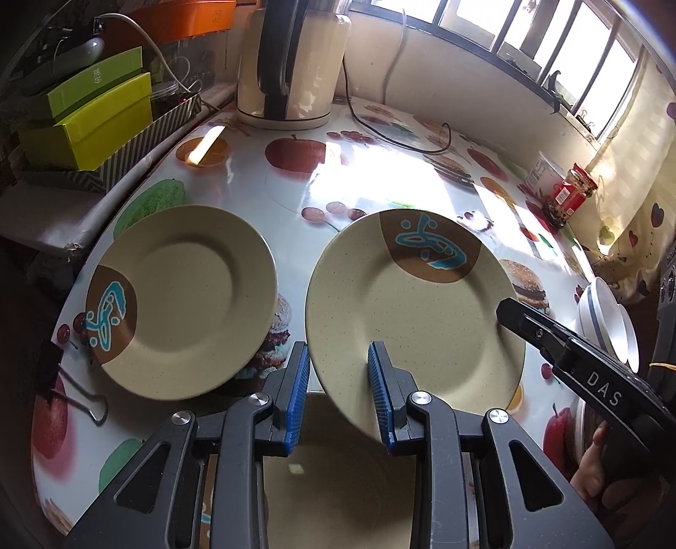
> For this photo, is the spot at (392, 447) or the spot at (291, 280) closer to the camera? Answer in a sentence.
Of the spot at (392, 447) and the spot at (291, 280), nearest the camera position is the spot at (392, 447).
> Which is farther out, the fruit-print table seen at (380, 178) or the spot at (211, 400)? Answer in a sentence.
From the camera's viewpoint, the farther of the fruit-print table seen at (380, 178) and the spot at (211, 400) is the fruit-print table seen at (380, 178).
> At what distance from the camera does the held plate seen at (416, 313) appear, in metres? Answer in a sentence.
In camera coordinates, the held plate seen at (416, 313) has a depth of 0.148 m.
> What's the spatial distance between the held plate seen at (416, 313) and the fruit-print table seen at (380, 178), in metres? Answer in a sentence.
Measured in 3D, the distance from the held plate seen at (416, 313) to the fruit-print table seen at (380, 178) is 0.193 m.
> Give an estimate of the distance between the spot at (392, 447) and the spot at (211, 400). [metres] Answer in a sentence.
distance from the spot at (392, 447) to the spot at (211, 400) is roughly 0.118 m
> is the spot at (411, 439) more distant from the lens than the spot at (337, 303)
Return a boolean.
false
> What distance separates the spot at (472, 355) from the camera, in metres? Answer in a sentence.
Looking through the camera, the spot at (472, 355) is about 0.140 m away.
